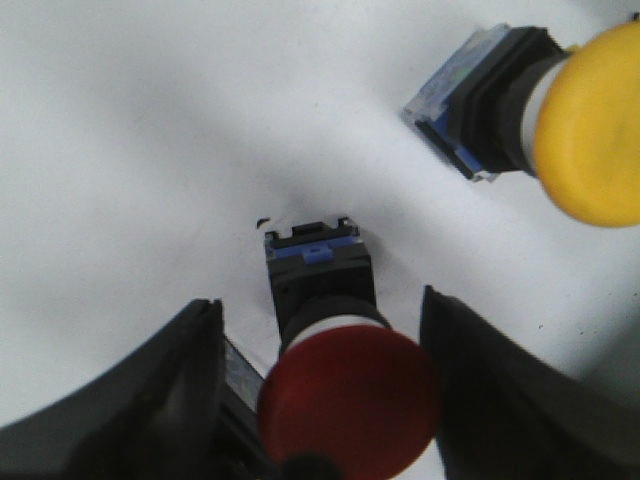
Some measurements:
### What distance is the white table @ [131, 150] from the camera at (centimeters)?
About 15.2 cm

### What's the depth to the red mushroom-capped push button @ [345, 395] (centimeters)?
About 9.9 cm

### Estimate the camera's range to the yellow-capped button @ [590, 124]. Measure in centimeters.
About 8.8 cm

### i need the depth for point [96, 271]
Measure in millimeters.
About 161 mm

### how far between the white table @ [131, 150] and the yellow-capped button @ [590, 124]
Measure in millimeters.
About 124 mm

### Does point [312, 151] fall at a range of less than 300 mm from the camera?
Yes

